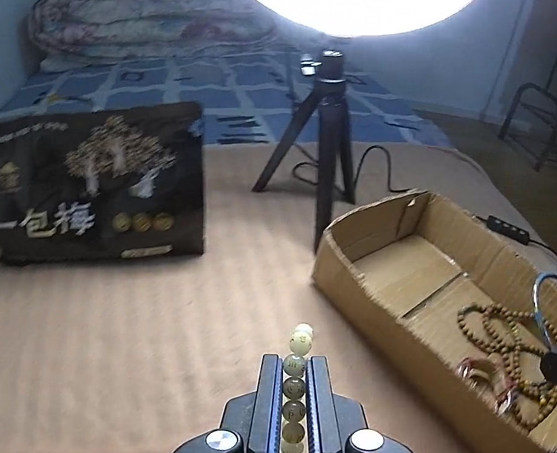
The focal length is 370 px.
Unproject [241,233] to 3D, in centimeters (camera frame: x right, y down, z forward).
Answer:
(-3.9, 0.7, 39.3)

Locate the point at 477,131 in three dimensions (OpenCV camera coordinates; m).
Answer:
(1.064, -0.546, 1.783)

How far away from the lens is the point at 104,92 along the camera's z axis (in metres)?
0.725

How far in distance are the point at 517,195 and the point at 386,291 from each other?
1.296 meters

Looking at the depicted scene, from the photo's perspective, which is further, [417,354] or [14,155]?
[14,155]

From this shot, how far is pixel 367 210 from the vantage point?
1.128 feet

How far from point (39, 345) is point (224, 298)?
0.559ft

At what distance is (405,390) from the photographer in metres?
0.264

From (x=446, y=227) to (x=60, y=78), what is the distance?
96.4 cm

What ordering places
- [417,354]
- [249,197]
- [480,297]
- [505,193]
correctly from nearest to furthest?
[417,354]
[480,297]
[249,197]
[505,193]

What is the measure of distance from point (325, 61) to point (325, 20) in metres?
0.042

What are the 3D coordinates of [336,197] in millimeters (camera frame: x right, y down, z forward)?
(73, -37, 468)

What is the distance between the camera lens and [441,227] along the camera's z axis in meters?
0.390

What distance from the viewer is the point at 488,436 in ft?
0.662

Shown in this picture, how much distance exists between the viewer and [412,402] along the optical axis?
25.6cm

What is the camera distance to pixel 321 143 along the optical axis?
35.3 cm

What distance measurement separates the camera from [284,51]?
1.116m

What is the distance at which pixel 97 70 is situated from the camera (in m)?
0.850

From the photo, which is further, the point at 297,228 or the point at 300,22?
the point at 297,228

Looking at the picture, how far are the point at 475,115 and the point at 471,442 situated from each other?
84.96 inches

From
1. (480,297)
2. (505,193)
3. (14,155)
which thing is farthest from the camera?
(505,193)

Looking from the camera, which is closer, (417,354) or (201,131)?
(417,354)

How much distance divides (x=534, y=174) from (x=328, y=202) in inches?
64.77
